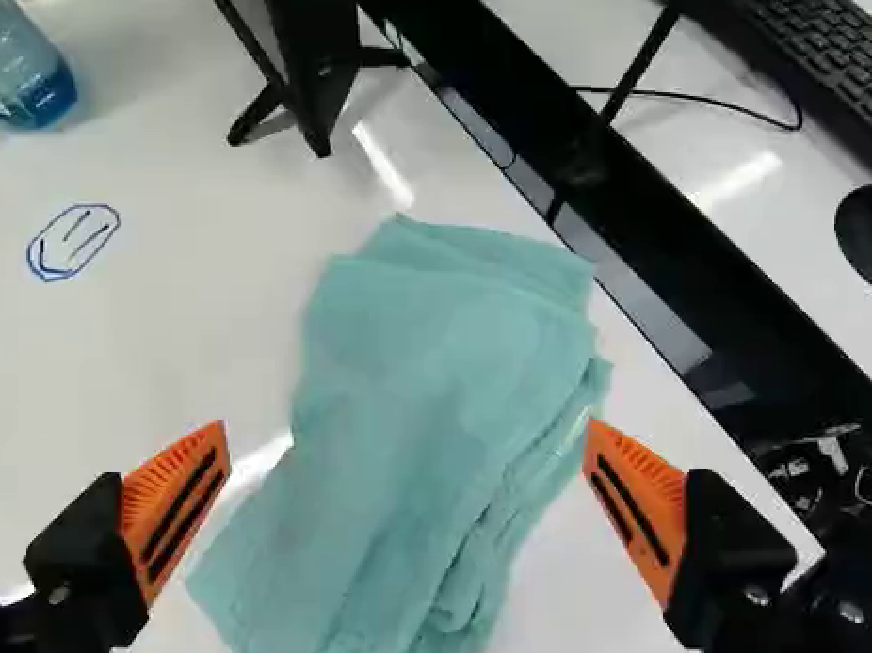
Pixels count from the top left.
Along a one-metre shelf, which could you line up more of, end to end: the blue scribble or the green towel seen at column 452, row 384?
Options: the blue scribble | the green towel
the blue scribble
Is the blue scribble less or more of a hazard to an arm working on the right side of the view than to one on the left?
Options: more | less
less
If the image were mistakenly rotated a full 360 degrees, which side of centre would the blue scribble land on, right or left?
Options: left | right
left
